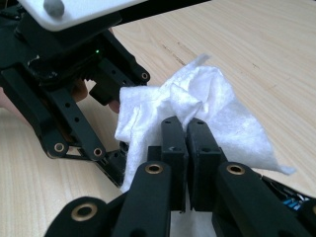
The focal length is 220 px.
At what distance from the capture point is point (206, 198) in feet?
0.24

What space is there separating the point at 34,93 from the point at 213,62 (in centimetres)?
23.9

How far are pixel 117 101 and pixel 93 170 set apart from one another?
0.07 meters

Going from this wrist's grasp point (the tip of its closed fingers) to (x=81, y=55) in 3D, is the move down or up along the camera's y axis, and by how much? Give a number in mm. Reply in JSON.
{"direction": "up", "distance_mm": 46}

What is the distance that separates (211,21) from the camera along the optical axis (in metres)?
0.39

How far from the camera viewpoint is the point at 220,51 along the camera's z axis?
315mm

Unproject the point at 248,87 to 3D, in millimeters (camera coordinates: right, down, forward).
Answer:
(110, -38, 259)

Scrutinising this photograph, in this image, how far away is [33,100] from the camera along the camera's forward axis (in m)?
0.12

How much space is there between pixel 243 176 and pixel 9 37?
134 millimetres

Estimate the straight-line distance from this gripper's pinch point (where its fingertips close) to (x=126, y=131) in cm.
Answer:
2.6

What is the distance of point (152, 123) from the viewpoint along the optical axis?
0.10m

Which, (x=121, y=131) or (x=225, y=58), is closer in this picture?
(x=121, y=131)

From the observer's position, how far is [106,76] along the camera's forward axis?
151 mm

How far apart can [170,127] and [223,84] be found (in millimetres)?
48

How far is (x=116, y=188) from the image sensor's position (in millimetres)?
182

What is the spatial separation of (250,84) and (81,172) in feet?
0.71

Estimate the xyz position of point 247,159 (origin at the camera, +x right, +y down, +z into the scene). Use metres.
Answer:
(0.041, 0.019, 0.098)

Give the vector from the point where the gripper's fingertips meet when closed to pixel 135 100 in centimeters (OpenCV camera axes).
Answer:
(-2.3, -1.7, 0.7)

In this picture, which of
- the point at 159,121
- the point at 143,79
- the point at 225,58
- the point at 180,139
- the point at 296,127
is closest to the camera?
the point at 180,139

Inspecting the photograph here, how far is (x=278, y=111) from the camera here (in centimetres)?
22.9

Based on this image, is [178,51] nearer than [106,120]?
No

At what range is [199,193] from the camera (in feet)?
0.24

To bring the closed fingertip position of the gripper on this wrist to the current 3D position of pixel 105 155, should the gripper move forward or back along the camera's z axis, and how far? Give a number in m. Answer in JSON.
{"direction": "forward", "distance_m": 0.022}

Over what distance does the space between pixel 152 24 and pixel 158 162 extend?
1.221ft

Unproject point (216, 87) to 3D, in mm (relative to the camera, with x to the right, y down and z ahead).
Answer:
(33, -18, 121)

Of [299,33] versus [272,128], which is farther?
[299,33]

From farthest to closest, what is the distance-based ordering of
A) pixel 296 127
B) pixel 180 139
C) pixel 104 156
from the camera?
pixel 296 127, pixel 104 156, pixel 180 139
